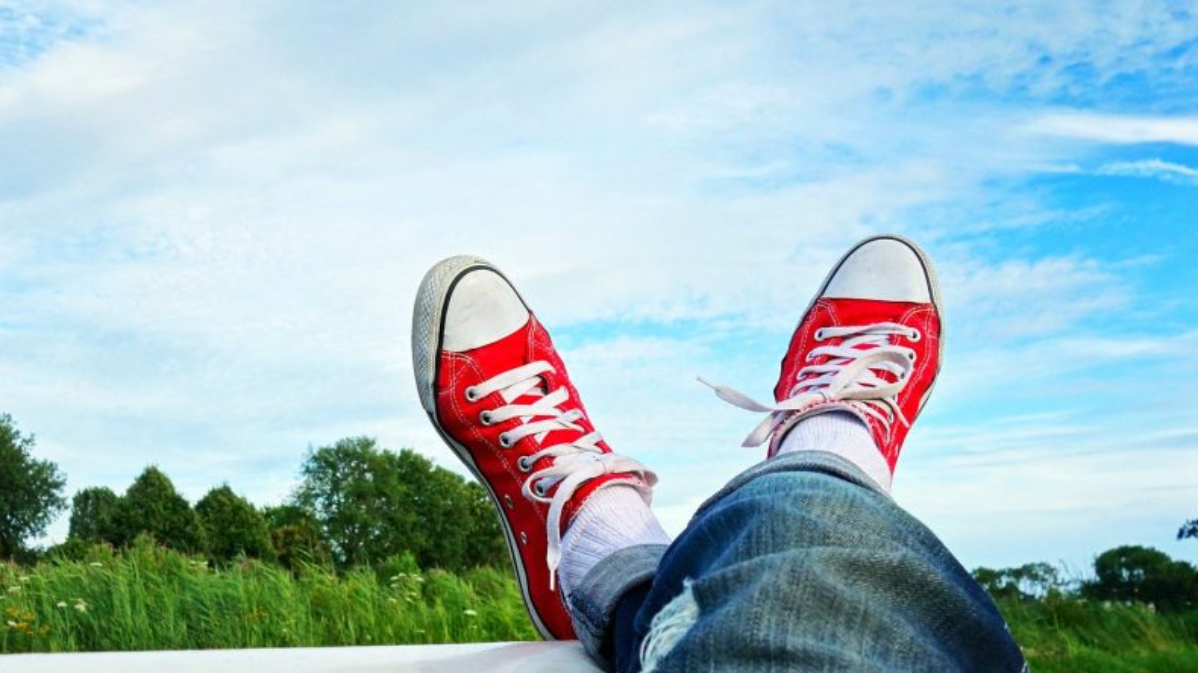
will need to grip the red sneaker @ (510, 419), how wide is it roughly 8.4 centimetres
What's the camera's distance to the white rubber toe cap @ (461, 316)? It's about 97.5 centimetres away.
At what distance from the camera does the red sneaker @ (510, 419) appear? The red sneaker @ (510, 419) sits about 92.3 centimetres away.
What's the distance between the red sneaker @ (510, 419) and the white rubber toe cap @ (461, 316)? It comes to 8.7 centimetres.
